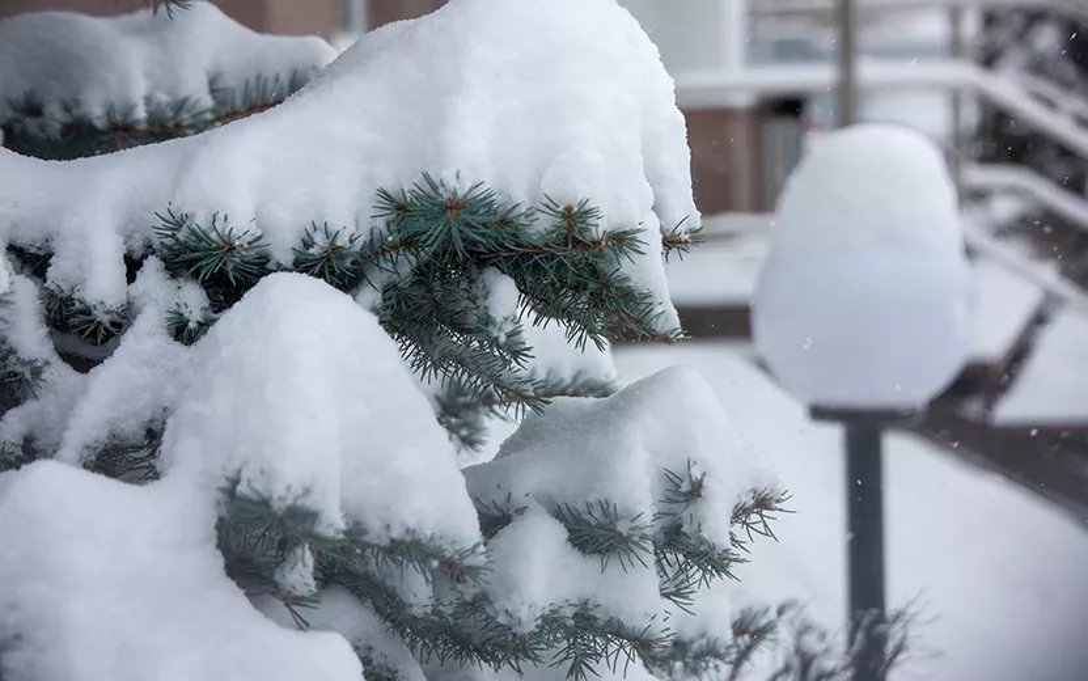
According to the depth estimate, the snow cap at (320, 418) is 103cm from the camera.
